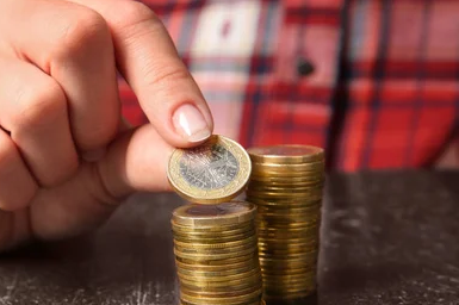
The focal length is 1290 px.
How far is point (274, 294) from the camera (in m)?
0.38
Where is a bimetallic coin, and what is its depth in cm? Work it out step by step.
Position in the image: (210, 170)
Endpoints: (168, 179), (249, 163)
Apparent span = √((249 − 168)² + (179 − 163)²) = 83 px
Real span ≈ 2.3 cm
Depth = focal length × real span / apparent span = 1290 × 2.3 / 83 = 35.7 cm
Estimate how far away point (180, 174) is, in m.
0.37
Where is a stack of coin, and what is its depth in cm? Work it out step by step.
Position in the image: (287, 217)
Endpoints: (286, 145), (289, 299)
Apparent span = √((289 − 286)² + (299 − 145)²) = 154 px
Real span ≈ 4.5 cm
Depth = focal length × real span / apparent span = 1290 × 4.5 / 154 = 37.7 cm
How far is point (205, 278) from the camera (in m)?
0.35
